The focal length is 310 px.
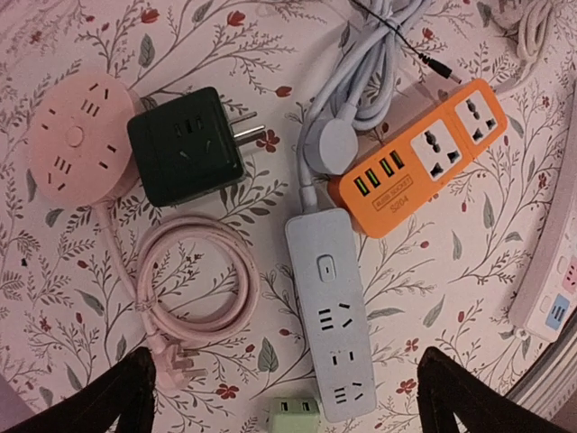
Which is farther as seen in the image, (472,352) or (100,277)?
(472,352)

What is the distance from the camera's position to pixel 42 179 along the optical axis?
0.584ft

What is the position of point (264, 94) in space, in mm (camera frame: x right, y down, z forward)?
(-16, -87, 215)

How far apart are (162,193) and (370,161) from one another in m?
0.128

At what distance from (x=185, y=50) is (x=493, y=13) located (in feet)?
0.971

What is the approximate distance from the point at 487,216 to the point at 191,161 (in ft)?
0.804

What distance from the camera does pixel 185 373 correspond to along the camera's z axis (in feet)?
0.683

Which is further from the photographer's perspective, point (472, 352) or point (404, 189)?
point (472, 352)

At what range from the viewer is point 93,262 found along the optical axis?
21.3 cm

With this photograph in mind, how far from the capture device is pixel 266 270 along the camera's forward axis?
0.734ft

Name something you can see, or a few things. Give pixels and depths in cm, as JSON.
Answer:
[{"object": "orange power strip", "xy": [424, 158], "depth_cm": 19.5}, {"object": "dark green cube adapter", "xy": [184, 146], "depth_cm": 15.8}, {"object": "grey power strip", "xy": [333, 316], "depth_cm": 20.1}, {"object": "pink round socket", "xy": [77, 135], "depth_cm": 17.8}]

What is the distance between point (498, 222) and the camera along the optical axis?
0.236 metres

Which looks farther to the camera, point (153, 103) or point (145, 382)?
point (153, 103)

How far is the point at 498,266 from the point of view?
0.239 m

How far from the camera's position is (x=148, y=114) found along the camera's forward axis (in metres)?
0.156

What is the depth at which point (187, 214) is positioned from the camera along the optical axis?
21.6 centimetres

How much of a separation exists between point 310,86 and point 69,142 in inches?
7.17

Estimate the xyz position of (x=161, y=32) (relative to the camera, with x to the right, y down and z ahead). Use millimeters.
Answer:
(-100, -144, 205)
